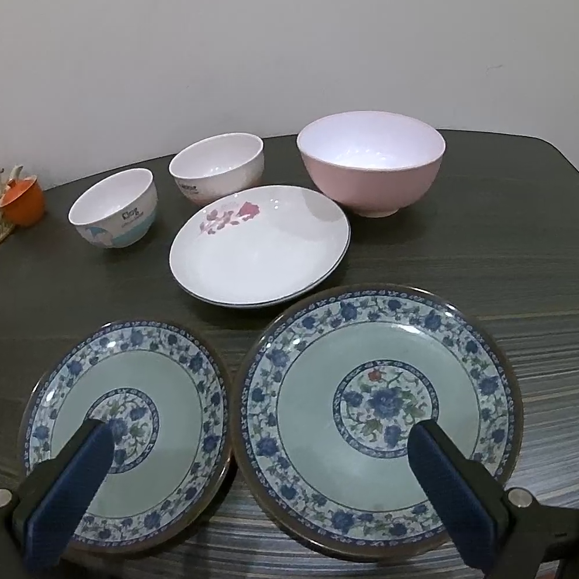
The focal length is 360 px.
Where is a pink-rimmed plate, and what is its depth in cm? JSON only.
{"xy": [260, 246], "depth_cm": 35.6}
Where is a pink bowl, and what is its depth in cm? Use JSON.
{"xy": [370, 170], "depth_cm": 27.4}
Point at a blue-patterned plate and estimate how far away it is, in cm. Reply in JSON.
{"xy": [335, 386], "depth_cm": 23.9}
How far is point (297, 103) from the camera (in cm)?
48.5
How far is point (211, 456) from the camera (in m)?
0.217
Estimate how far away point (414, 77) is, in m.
0.421
